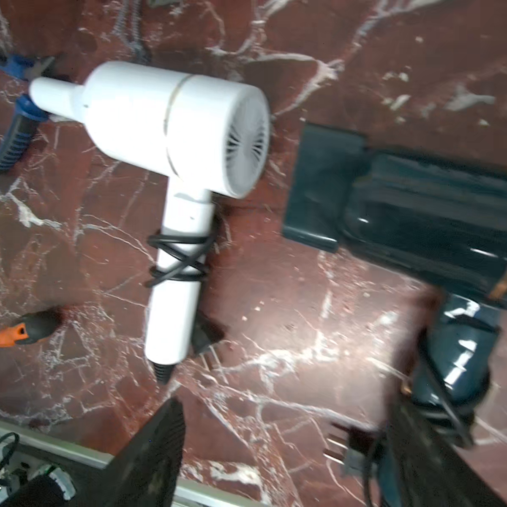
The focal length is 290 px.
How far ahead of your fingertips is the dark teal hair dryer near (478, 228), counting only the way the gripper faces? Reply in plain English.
The axial distance from the jaws to the dark teal hair dryer near (478, 228) is 58 mm.
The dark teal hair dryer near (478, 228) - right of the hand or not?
yes
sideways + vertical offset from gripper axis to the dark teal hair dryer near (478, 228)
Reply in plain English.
To center the dark teal hair dryer near (478, 228) on the tool axis, the gripper moves 87 mm to the right and 38 mm up.
